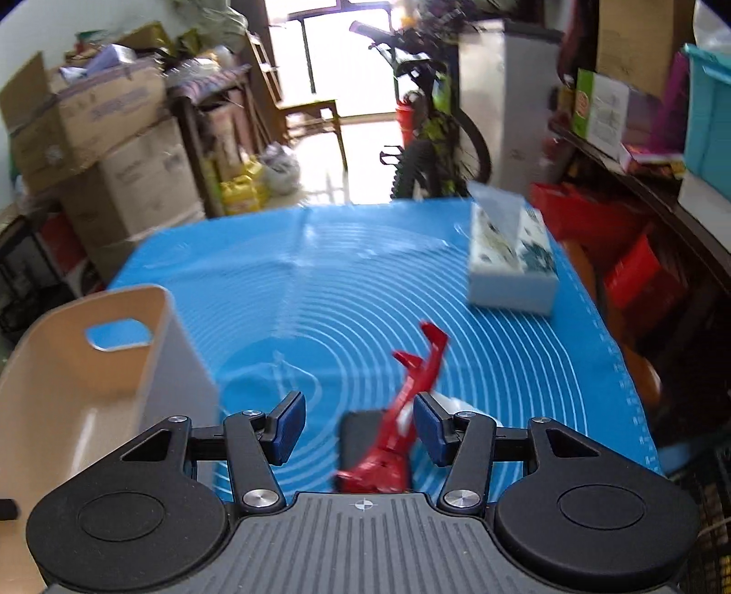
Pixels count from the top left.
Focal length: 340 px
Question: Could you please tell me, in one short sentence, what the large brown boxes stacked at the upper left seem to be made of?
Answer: They seem to be made of cardboard.

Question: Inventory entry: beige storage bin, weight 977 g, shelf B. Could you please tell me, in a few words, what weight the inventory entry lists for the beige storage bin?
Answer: 977 g

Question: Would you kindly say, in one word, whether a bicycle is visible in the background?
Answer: Yes

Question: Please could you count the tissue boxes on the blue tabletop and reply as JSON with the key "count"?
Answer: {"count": 1}

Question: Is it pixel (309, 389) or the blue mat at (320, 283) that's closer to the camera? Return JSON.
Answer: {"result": "pixel (309, 389)"}

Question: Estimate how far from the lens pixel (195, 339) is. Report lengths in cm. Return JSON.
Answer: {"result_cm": 34.6}

